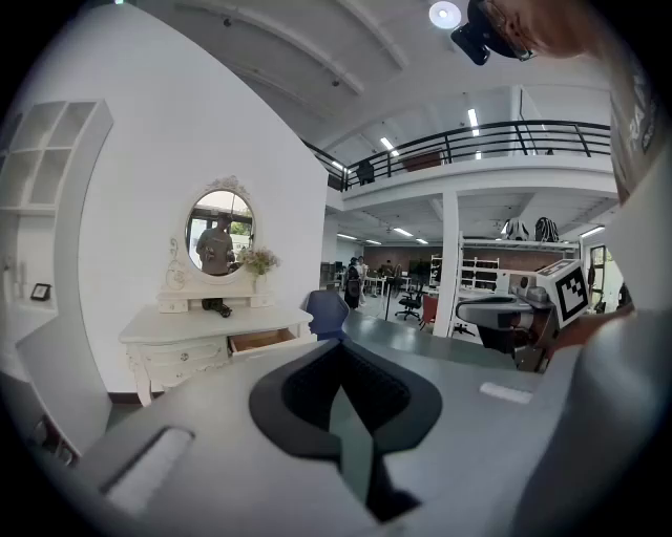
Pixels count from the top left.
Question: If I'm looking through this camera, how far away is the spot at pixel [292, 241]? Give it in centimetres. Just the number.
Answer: 126.1

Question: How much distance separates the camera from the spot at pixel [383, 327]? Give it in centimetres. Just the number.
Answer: 272.4

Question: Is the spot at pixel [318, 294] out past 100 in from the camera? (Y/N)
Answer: N

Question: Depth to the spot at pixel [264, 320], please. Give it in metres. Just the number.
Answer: 0.775

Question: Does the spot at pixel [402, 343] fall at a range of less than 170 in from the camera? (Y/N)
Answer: Y

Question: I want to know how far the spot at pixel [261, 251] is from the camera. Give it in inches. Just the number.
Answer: 37.1

